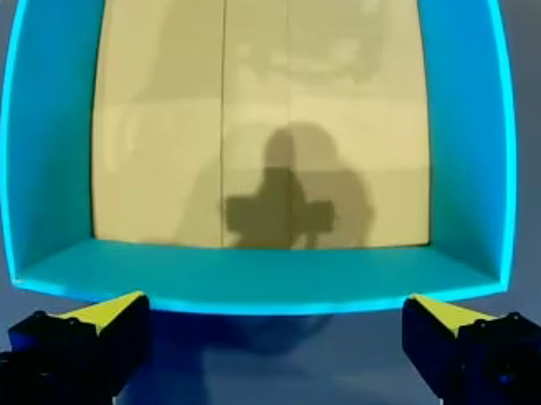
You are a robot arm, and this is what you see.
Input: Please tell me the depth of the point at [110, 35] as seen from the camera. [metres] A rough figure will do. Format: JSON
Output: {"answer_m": 0.32}
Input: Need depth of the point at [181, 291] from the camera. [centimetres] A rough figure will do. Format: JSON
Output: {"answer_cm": 23}
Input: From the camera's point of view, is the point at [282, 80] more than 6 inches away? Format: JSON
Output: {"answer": true}
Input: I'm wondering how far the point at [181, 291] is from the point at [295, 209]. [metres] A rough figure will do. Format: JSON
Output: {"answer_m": 0.15}
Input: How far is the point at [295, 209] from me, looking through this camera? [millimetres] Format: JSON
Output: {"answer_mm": 340}
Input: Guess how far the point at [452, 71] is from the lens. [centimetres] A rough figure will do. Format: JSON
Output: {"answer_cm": 27}
